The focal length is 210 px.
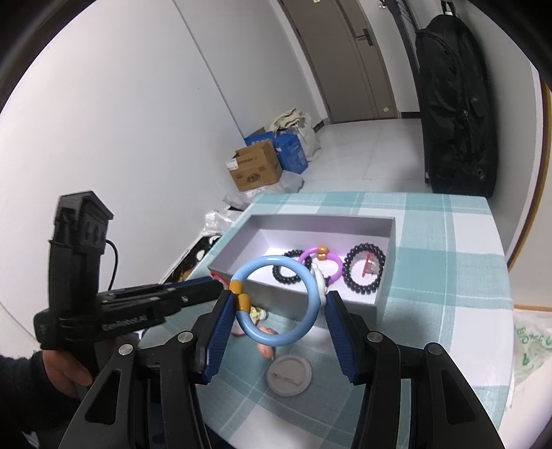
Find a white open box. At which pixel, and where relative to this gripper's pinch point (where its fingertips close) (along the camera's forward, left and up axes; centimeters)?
[386,276], offset (2.2, -8.1, 0.8)

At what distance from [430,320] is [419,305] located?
2.0 cm

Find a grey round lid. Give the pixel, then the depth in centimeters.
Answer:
(288,376), 16.4 centimeters

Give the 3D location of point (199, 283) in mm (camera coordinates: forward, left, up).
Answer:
(172, 70, -37)

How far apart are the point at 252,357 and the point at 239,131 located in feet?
4.720

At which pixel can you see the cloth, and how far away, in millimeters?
(448,327), 134 millimeters

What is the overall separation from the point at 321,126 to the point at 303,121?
41.27 inches

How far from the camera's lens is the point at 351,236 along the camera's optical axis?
0.222m

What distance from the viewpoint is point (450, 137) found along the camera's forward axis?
0.281 meters

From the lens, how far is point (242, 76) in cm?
122.6

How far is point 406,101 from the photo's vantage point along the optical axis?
5.250ft

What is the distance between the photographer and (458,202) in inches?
8.98

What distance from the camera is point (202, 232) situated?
1181 millimetres

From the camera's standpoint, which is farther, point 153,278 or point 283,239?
point 153,278

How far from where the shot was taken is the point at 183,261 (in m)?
1.078

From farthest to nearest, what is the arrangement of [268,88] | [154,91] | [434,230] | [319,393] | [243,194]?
1. [268,88]
2. [243,194]
3. [154,91]
4. [434,230]
5. [319,393]

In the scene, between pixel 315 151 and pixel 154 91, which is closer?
pixel 154 91

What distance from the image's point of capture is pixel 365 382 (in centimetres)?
5.8

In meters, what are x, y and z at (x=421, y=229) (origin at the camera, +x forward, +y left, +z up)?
(0.230, -0.180, 0.013)

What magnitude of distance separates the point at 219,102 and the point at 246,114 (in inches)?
9.85

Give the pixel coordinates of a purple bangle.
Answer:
(336, 267)
